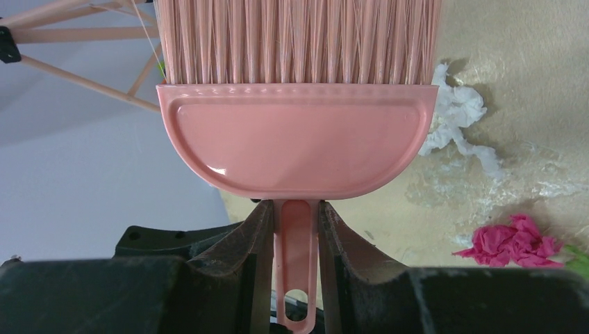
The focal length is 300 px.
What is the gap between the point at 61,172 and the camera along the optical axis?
596 millimetres

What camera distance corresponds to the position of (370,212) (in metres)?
0.342

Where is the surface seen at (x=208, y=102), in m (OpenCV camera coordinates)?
(-0.038, -0.029, 0.125)

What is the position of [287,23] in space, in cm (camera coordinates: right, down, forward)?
(-0.5, -5.7, 11.7)

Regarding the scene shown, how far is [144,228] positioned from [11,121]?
1.880 ft

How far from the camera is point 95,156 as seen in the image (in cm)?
63.3

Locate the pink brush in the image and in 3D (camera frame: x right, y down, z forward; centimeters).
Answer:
(299,139), at (-0.1, -1.4, 13.0)

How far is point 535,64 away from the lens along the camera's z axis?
0.188 m

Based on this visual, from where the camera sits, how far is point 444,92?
23.4 cm

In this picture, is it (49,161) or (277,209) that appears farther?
(49,161)

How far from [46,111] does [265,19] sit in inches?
27.19

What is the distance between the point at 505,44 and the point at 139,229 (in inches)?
11.04

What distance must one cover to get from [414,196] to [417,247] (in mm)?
56

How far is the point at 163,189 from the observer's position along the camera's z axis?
2.304 ft

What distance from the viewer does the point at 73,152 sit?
61.2 cm

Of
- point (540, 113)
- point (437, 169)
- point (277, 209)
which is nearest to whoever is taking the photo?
point (277, 209)

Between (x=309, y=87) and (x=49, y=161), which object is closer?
(x=309, y=87)

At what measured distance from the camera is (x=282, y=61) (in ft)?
0.396
